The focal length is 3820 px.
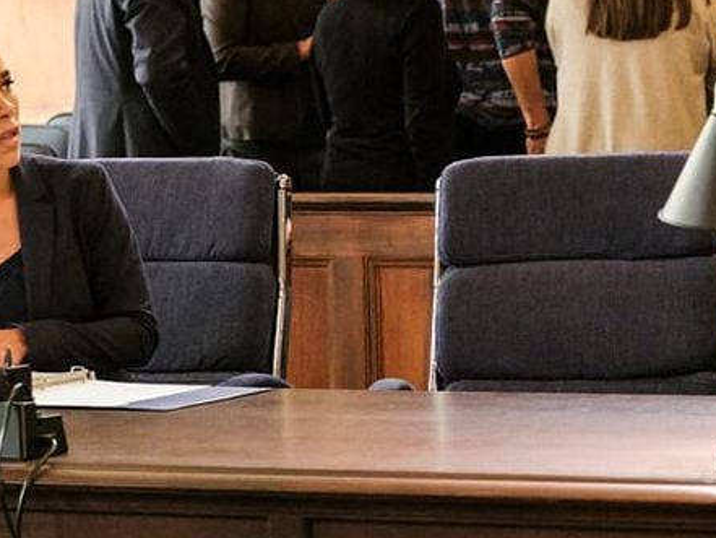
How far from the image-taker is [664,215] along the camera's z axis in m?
4.07

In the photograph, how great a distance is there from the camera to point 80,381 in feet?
18.2

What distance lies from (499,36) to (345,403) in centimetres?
384

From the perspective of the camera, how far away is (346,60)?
347 inches

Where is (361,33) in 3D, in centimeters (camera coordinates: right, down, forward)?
(1, -54, 879)

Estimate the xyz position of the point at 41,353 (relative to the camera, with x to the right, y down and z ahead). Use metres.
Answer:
(-0.48, 0.13, 5.77)

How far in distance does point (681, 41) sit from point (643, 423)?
3.76m

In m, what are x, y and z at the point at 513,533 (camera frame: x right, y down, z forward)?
(0.17, 0.29, 4.16)

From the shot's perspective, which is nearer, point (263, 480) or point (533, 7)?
point (263, 480)

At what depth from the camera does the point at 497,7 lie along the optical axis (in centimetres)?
899

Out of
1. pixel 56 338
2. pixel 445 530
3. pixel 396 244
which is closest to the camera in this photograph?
pixel 445 530

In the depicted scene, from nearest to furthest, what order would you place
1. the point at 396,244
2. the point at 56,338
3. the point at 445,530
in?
1. the point at 445,530
2. the point at 56,338
3. the point at 396,244

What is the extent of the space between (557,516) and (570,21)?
4.54 m

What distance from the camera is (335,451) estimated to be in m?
4.53

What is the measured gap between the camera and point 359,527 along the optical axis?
4270 mm

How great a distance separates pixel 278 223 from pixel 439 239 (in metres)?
0.32

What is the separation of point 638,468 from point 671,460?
0.10 metres

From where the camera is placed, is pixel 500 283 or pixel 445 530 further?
pixel 500 283

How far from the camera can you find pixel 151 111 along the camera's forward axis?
8.91 metres

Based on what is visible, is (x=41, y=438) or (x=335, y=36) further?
(x=335, y=36)

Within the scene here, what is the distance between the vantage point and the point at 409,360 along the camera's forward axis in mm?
8011

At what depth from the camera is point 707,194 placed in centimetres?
410

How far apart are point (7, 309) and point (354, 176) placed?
2962mm
